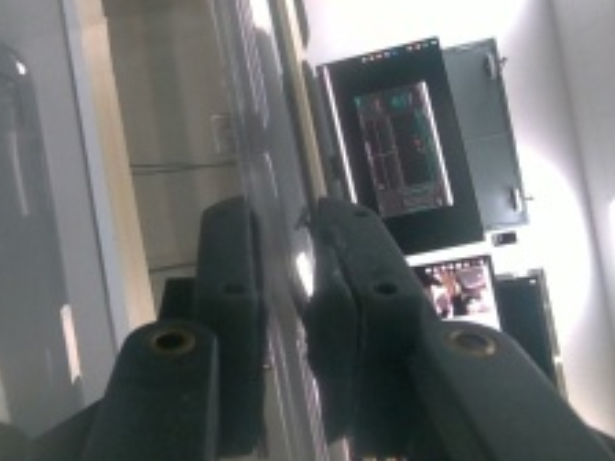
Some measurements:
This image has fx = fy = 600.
- how far point (x=396, y=111) from point (x=512, y=234)
Use m. Just the number.
= 2.75
- How far is point (x=564, y=220) from me, looking through this camera (m)? Just the number.
= 4.21
- Could you estimate how far point (x=155, y=336) is from the camera (m)? Just the number.
= 0.07
